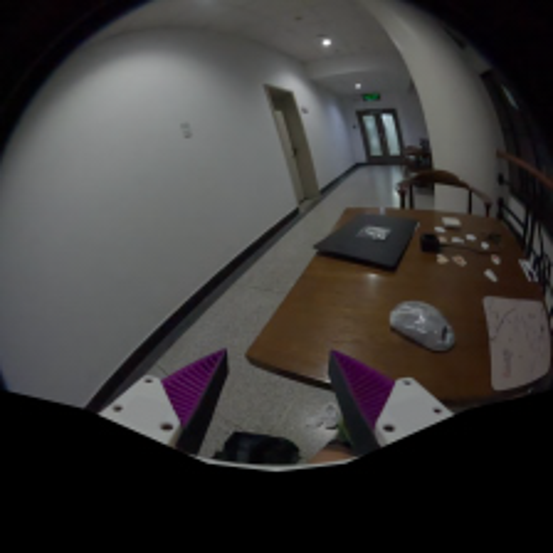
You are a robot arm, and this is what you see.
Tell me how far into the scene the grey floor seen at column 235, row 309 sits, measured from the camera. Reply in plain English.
About 1.8 metres.
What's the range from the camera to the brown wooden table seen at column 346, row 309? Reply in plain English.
It's about 0.4 metres away.
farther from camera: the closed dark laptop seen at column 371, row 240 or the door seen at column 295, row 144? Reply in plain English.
The door.
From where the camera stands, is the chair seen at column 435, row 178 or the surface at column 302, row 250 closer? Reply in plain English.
I'd say the chair seen at column 435, row 178.
